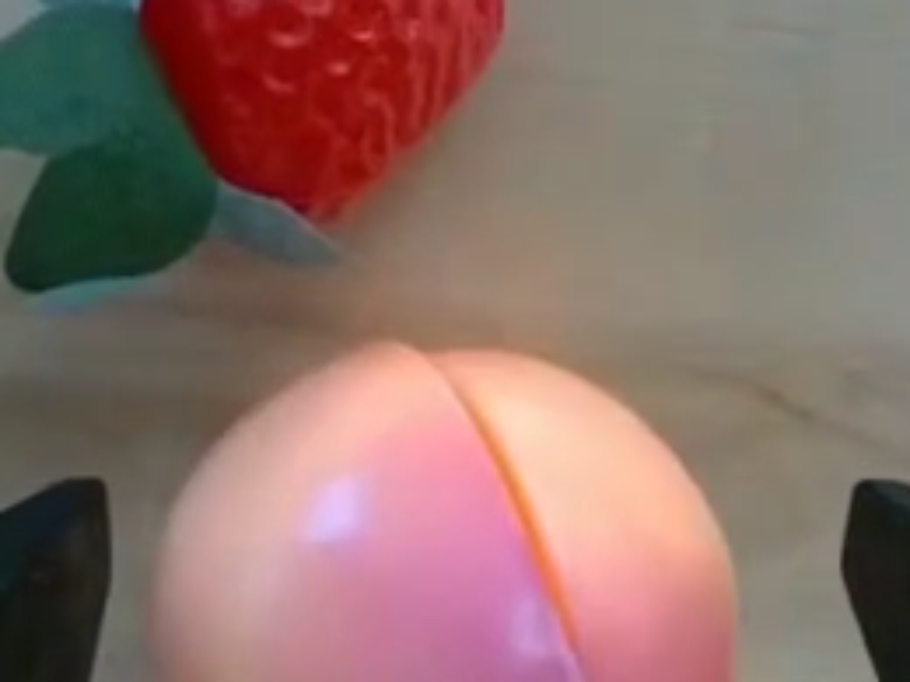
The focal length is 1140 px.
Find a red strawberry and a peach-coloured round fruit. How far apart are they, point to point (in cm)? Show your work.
Red strawberry: at (316, 5), depth: about 7.7 cm
Peach-coloured round fruit: at (442, 599), depth: about 8.6 cm
Offset across the image: about 4.3 cm
Depth offset = 8.6 - 7.7 = 0.9 cm
Straight-line distance = sqrt(offset across the image^2 + depth offset^2) = sqrt(4.3^2 + 0.9^2) = 4.4 cm
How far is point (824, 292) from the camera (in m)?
0.117
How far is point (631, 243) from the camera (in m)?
0.114
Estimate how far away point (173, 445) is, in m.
0.117
